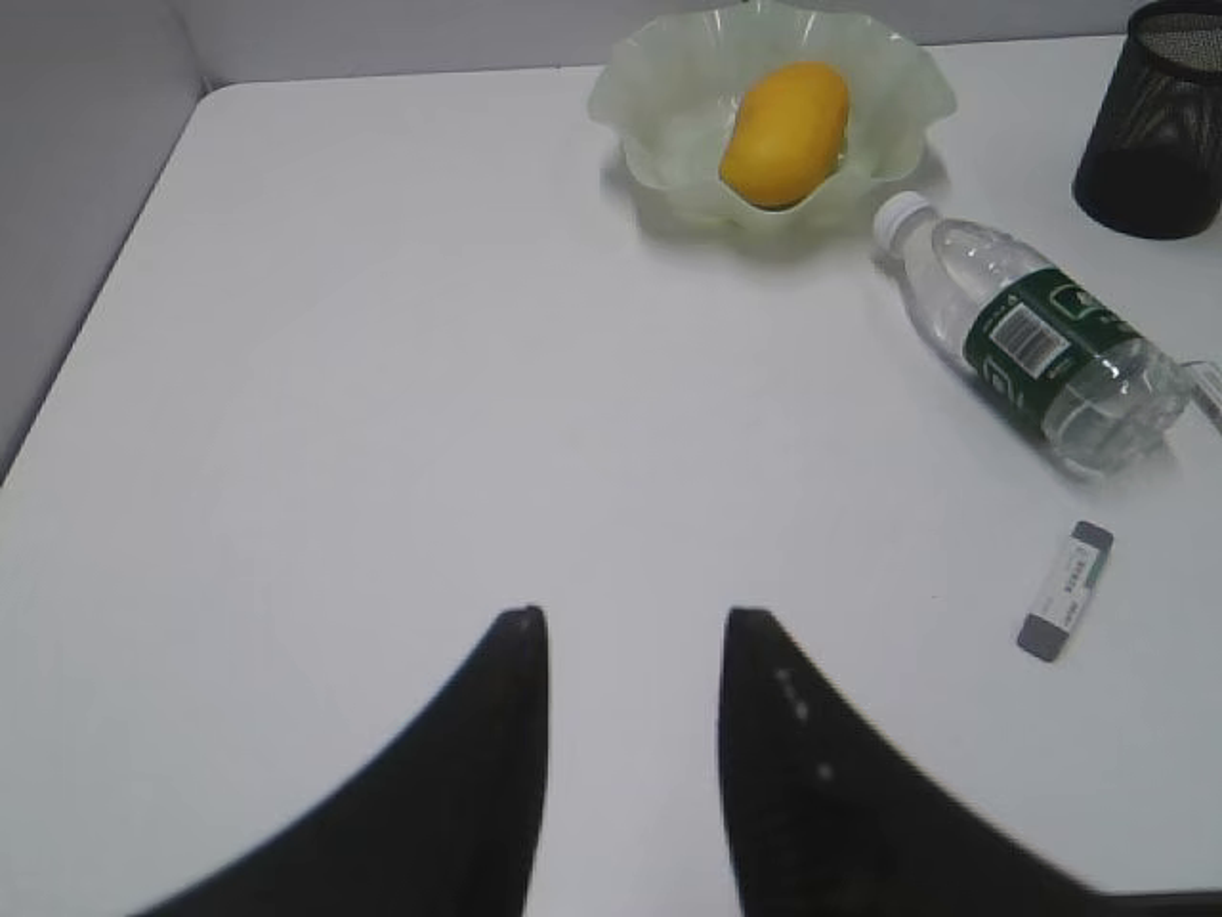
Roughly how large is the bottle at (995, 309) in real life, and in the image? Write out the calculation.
Actual size ≈ 17.8 cm
Opposite edges: (879, 212), (1157, 445)
Size in the image = √((1157 - 879)² + (445 - 212)²) = 363 px
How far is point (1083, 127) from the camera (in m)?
0.601
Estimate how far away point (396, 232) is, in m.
0.571
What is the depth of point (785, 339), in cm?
49.3
